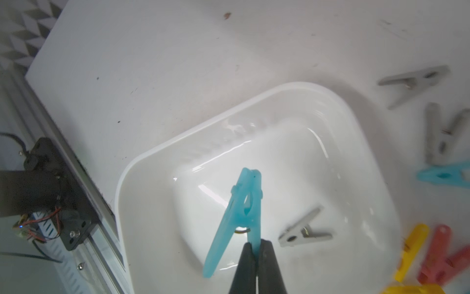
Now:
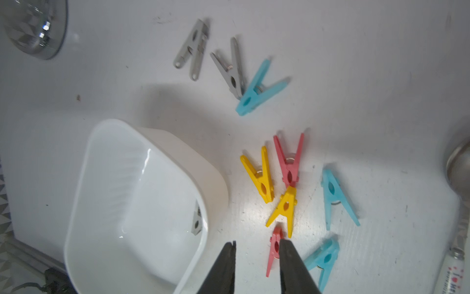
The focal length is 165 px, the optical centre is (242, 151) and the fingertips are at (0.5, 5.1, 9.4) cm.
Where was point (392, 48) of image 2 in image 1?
out of view
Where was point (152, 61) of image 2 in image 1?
[350, 54]
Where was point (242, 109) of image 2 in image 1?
[431, 178]
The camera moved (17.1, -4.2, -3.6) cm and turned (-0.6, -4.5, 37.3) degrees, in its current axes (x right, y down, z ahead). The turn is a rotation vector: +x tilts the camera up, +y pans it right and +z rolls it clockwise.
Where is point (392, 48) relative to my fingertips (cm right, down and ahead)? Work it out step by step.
In image 1: out of view, so can't triangulate
Estimated depth ≈ 13.5 cm
Right of the camera ≈ 12.3 cm
Down from the camera ≈ -7.9 cm
From the fingertips = (right, down, depth) - fingertips = (12.3, -7.9, 13.5) - (0.5, 5.1, 9.4) = (11.8, -13.0, 4.1) cm
Is that point where the fingertips would close? no
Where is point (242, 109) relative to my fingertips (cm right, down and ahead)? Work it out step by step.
In image 1: (431, 178)
Lens distortion: small
Corrected for the turn = (431, 178) rotated by (0.6, 4.5, -37.3) degrees = (438, 42)
Disparity in x = 438 - 242 = 196 px
Pixels from centre = 438 - 242 = 196 px
Depth = (focal length · move right - pixels from centre · move ahead) / disparity = (165 · 17.1 - 196 · (-3.6)) / 196 = (2821.5 - (-705.6)) / 196 = 3527.1 / 196 = 18.0 cm
Right of the camera ≈ 0.1 cm
Down from the camera ≈ -4.3 cm
From the fingertips = (right, down, depth) - fingertips = (0.1, -4.3, 18.0) - (0.5, 5.1, 9.4) = (-0.4, -9.4, 8.6) cm
Is that point where the fingertips would close? no
